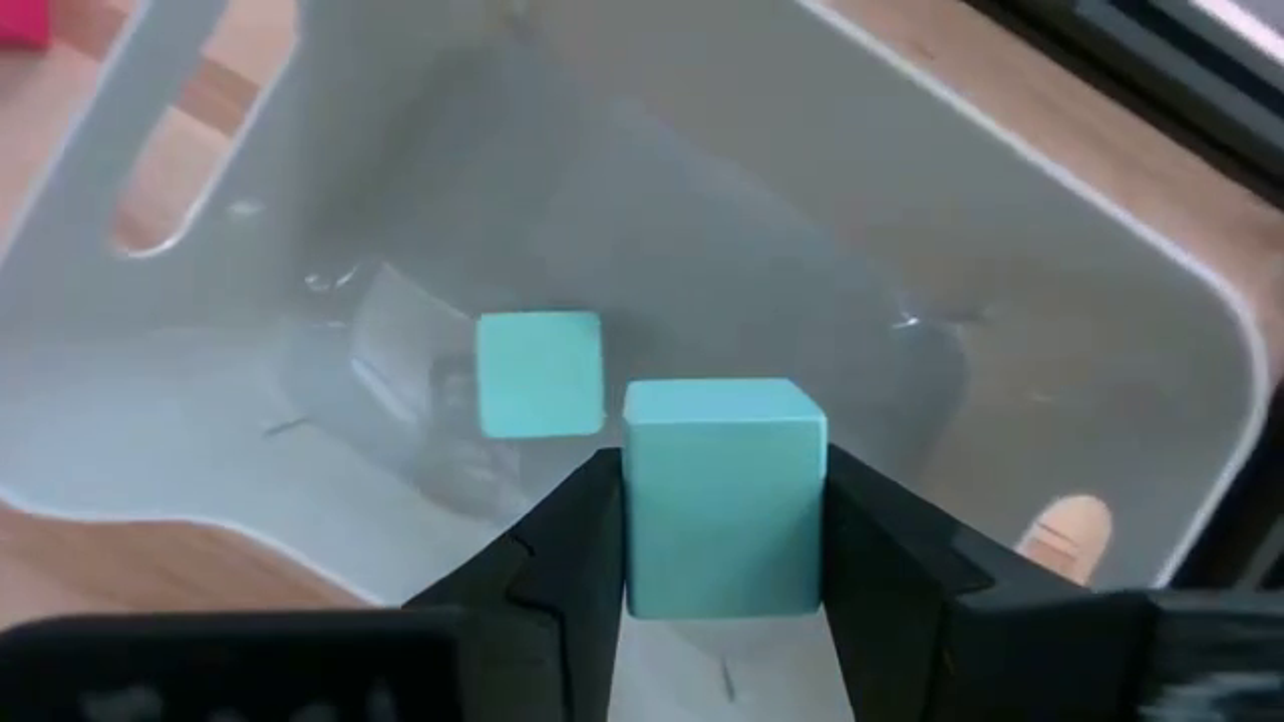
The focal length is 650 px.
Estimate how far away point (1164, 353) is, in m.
0.13
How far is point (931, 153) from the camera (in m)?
0.12
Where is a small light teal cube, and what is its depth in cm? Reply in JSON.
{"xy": [542, 390], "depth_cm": 15.7}
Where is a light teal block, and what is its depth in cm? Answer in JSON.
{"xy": [725, 434], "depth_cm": 9.3}
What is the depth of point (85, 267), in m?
0.11
